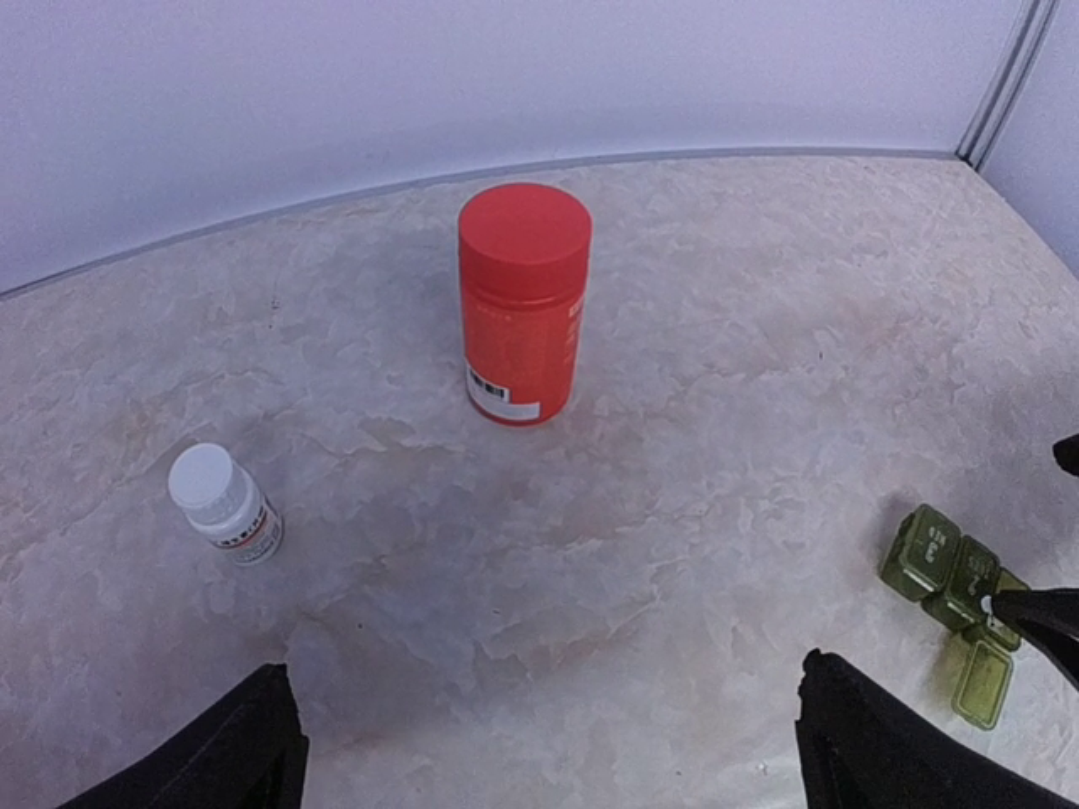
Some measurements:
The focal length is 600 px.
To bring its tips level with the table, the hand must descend 14 cm.
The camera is 25 cm above the table.
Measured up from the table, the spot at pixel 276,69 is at 9 cm.
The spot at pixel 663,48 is 8 cm above the table.
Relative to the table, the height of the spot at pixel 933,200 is 0 cm.
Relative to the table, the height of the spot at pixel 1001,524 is 0 cm.
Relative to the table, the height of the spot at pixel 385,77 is 7 cm.
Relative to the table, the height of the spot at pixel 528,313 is 8 cm.
